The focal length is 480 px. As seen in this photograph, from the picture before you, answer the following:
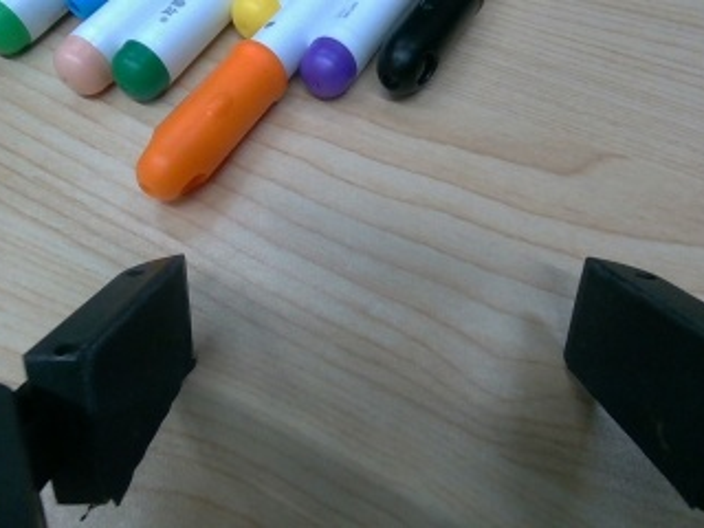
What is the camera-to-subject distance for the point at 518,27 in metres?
0.153

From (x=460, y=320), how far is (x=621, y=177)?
6.1 centimetres

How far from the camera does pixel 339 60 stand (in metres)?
0.128

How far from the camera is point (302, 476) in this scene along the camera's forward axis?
0.092 metres

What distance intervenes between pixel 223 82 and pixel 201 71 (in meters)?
0.029

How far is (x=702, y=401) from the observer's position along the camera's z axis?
2.55 inches

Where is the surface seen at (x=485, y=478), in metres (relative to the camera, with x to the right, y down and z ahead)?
(0.026, 0.041, 0.093)

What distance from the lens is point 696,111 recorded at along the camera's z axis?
139 mm

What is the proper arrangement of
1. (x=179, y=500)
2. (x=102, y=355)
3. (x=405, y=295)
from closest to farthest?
(x=102, y=355)
(x=179, y=500)
(x=405, y=295)

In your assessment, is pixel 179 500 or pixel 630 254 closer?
pixel 179 500

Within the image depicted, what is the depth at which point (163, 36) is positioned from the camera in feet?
0.418

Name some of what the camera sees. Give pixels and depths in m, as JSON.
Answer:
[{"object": "orange marker", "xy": [218, 108], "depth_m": 0.114}]

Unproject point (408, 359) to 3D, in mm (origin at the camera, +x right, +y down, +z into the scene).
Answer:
(12, 20, 103)

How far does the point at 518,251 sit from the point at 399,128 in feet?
0.153

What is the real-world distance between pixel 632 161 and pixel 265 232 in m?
0.099

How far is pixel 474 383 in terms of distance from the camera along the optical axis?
0.101 metres

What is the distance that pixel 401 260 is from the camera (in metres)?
0.114

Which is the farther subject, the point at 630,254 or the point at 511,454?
the point at 630,254
